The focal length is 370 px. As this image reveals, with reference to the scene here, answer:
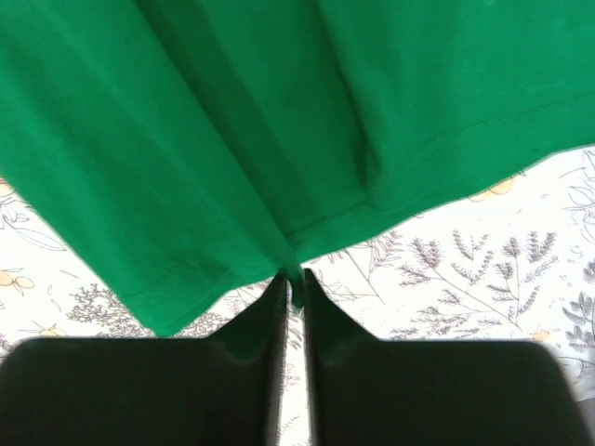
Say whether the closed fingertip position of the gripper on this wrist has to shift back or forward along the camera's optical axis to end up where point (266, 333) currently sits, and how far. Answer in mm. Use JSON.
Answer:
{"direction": "back", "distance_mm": 67}

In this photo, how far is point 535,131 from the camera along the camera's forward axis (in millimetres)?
138

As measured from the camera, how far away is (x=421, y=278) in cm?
19.4

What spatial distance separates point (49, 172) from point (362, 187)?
4.79 inches

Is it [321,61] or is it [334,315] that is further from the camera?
[321,61]

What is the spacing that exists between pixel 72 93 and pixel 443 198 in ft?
0.482

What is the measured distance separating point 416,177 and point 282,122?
55 millimetres

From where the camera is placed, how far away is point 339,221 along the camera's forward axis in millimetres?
161

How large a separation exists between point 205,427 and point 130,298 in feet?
0.548

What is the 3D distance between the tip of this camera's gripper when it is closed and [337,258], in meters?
0.038

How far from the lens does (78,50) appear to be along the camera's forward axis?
11.4cm

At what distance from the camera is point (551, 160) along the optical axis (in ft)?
0.503

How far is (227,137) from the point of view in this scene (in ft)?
0.445

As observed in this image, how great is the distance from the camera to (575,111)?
0.135 metres

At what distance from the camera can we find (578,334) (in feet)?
0.781

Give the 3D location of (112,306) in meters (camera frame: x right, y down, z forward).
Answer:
(-0.098, 0.042, 0.192)

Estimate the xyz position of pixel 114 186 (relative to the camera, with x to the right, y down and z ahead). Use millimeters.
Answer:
(-73, -16, 144)

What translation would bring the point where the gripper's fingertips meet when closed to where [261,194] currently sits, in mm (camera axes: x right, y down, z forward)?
(-14, -33, 3)

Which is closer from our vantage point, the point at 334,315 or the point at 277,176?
the point at 334,315

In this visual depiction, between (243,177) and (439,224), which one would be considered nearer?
(243,177)

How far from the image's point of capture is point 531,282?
20.1 cm

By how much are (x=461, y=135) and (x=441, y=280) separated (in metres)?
0.087

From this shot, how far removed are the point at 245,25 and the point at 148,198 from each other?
0.256ft

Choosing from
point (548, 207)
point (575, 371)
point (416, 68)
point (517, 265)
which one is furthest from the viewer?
point (575, 371)

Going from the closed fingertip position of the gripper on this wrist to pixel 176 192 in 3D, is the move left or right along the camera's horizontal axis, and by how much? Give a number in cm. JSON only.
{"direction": "left", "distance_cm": 4.9}

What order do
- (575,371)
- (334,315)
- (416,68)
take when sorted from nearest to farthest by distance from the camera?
1. (334,315)
2. (416,68)
3. (575,371)

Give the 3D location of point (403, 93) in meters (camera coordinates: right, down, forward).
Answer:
(0.035, -0.044, 0.121)
